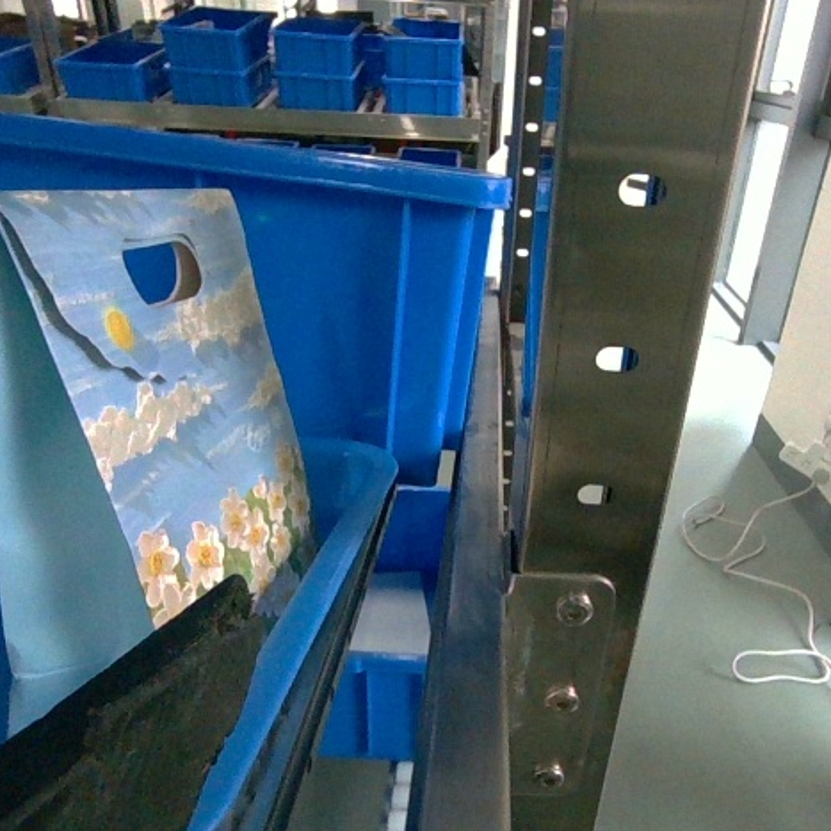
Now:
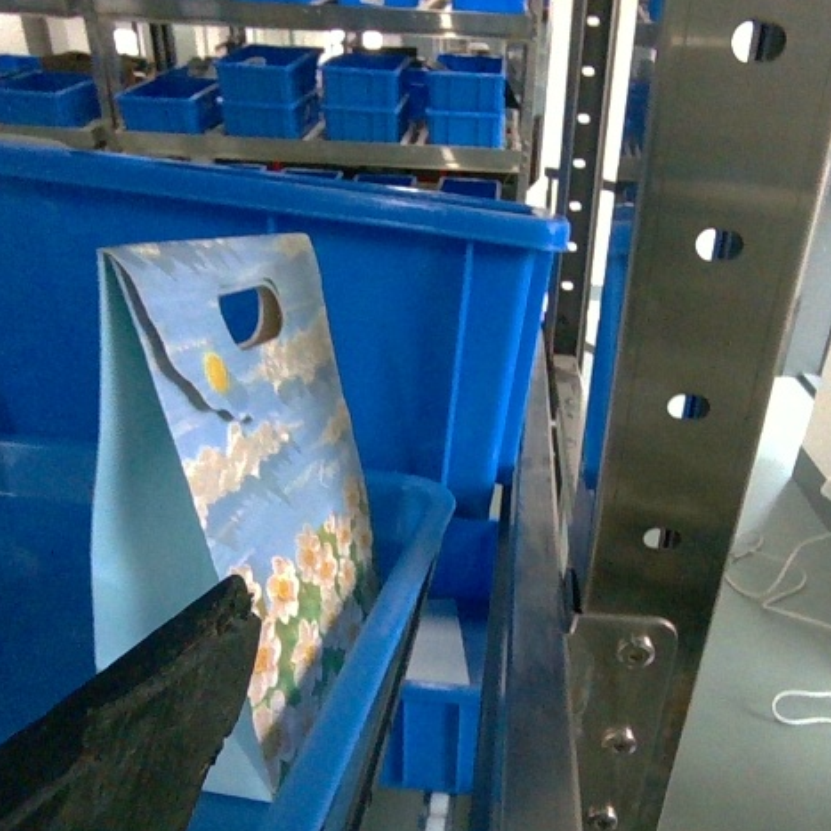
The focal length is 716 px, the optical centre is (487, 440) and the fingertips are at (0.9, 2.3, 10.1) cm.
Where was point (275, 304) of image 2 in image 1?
[193, 261]
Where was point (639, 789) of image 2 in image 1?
[584, 746]
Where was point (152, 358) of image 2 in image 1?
[41, 311]
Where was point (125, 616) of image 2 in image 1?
[33, 586]
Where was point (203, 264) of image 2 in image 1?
[104, 215]
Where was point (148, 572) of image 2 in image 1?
[54, 538]
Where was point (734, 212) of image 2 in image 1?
[654, 166]
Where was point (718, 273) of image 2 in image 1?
[640, 227]
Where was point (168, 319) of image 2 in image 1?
[58, 270]
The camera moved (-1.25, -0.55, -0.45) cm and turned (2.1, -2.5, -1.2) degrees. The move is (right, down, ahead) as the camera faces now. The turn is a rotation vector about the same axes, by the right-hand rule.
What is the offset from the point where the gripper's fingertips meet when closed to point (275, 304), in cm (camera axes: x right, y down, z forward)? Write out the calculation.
Same point in image 1: (193, 261)
Lens distortion: small
Without the rotation = (193, 261) rotated by (-2.1, 2.5, 1.2) degrees = (235, 286)
Disparity in x = 235 - 275 = -40 px
Pixels from centre = 235 - 487 = -252 px
Depth = (focal length * move right - pixels from centre * move ahead) / disparity = (716 * (-1.25) - (-252) * (-0.45)) / (-40) = (-895 - 113.4) / (-40) = -1008.4 / (-40) = 25.2 cm
Right of the camera = (x - centre x) * depth / focal length = (275 - 487) * 25.2 / 716 = -7.5 cm
Down from the camera = (y - centre y) * depth / focal length = (304 - 440) * 25.2 / 716 = -4.8 cm
Offset = (right, down, depth) - fingertips = (-7.5, -4.8, 25.2) - (0.9, 2.3, 10.1) = (-8.4, -7.1, 15.1) cm
Between the fingers? no
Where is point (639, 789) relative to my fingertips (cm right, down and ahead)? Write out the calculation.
Same point in image 1: (584, 746)
Lens distortion: small
Without the rotation = (584, 746) rotated by (-2.1, 2.5, 1.2) degrees = (611, 782)
Disparity in x = 611 - 639 = -28 px
Pixels from centre = 611 - 487 = 124 px
Depth = (focal length * move right - pixels from centre * move ahead) / disparity = (716 * (-1.25) - 124 * (-0.45)) / (-28) = (-895 - (-55.8)) / (-28) = -839.2 / (-28) = 30.0 cm
Right of the camera = (x - centre x) * depth / focal length = (639 - 487) * 30.0 / 716 = 6.4 cm
Down from the camera = (y - centre y) * depth / focal length = (789 - 440) * 30.0 / 716 = 14.6 cm
Offset = (right, down, depth) - fingertips = (6.4, 14.6, 30.0) - (0.9, 2.3, 10.1) = (5.5, 12.3, 19.9) cm
Between the fingers? no
